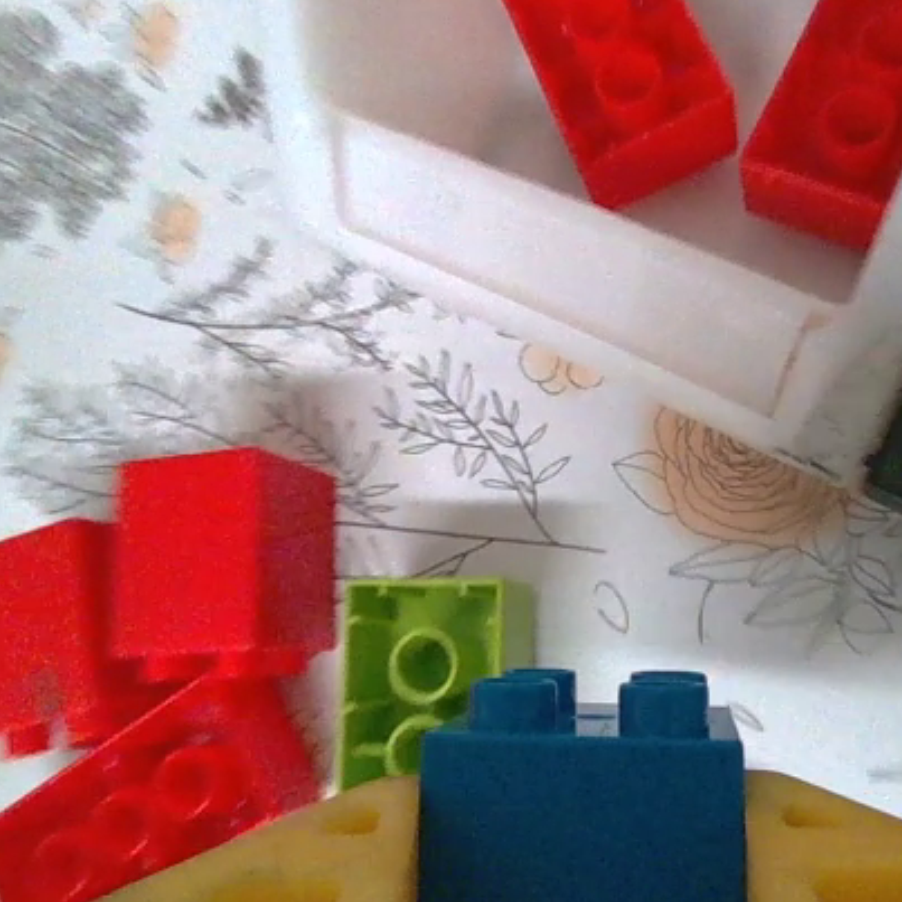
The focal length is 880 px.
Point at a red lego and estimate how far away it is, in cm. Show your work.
Pixel: (632, 77)
Endpoints: (549, 100), (700, 31)
Apparent size = √((700 − 549)² + (100 − 31)²) = 166 px
Real size ≈ 3.1 cm
Distance = focal length × real size ÷ apparent size = 880 × 3.1 ÷ 166 = 16.4 cm
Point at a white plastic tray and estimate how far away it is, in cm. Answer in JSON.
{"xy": [428, 164], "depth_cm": 15.1}
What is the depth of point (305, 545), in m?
0.179
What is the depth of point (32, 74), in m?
0.241
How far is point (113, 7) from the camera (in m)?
0.237
